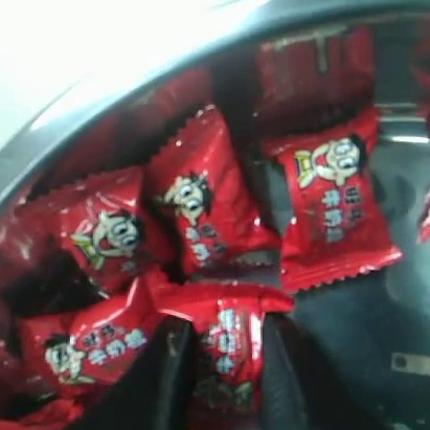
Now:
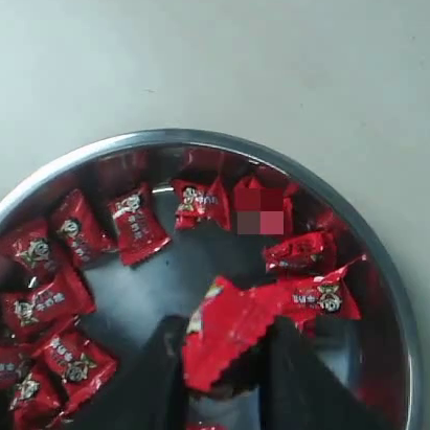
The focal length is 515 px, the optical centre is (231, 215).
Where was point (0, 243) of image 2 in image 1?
[35, 208]
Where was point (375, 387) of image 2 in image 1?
out of view
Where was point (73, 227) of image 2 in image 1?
[195, 197]
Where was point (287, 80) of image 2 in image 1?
out of view
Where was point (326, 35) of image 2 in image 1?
out of view
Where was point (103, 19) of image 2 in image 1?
out of view
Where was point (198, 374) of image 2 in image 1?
on the gripper
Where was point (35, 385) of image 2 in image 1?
out of view
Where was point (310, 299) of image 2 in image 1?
out of view
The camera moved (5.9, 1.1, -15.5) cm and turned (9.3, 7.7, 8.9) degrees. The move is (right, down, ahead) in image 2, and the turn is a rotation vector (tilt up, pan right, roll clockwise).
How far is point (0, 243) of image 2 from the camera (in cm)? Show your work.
In image 1: (35, 208)
Lens distortion: small
Without the rotation = (35, 208) rotated by (-9.3, -7.7, -8.9) degrees = (-45, 333)
Disparity in y = 333 - 243 = 90 px
Pixels from centre = 333 - 215 = 118 px
Depth = (focal length * move down - pixels from centre * move ahead) / disparity = (515 * 1.1 - 118 * (-15.5)) / 90 = (566.5 - (-1829)) / 90 = 2395.5 / 90 = 26.6 cm
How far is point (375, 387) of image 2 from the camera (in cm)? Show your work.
In image 1: out of view, so can't triangulate
Depth ≈ 25.4 cm
